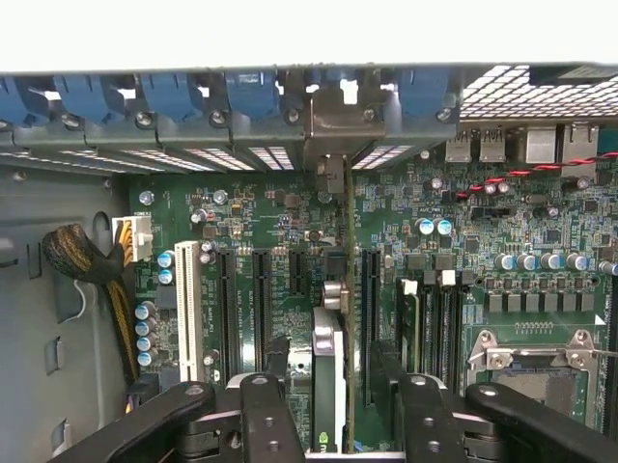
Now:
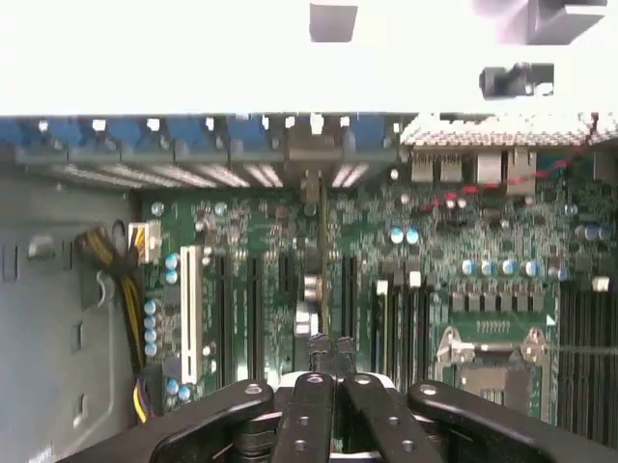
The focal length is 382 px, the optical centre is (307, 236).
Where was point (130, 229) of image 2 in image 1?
[114, 223]
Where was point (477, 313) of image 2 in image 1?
[517, 314]
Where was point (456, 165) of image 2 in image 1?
[498, 142]
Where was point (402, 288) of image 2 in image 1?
[432, 287]
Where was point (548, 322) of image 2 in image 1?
[597, 322]
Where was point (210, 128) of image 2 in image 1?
[205, 98]
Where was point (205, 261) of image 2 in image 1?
[203, 258]
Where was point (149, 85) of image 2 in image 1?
[103, 25]
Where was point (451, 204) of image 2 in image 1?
[490, 189]
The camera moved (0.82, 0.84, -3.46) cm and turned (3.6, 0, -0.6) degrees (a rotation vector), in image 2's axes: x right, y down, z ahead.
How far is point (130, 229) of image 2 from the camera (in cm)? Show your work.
Same point in image 1: (114, 223)
Lens distortion: small
Corrected for the turn = (114, 223) rotated by (-3.6, 0, 0.6) degrees = (114, 245)
Parallax in x = 114 - 130 = -16 px
Pixels from centre = 114 - 307 = -193 px
Depth = (focal length × move right - pixels from centre × move ahead) / parallax = (382 × 0.82 - (-193) × (-3.46)) / (-16) = (313.24 - 667.78) / (-16) = -354.54 / (-16) = 22.2 cm
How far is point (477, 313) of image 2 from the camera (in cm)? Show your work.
Same point in image 1: (517, 314)
Lens distortion: small
Corrected for the turn = (517, 314) rotated by (-3.6, 0, 0.6) degrees = (519, 342)
Parallax in x = 519 - 477 = 42 px
Pixels from centre = 519 - 307 = 212 px
Depth = (focal length × move right - pixels from centre × move ahead) / parallax = (382 × 0.82 - 212 × (-3.46)) / 42 = (313.24 - (-733.52)) / 42 = 1046.76 / 42 = 24.9 cm
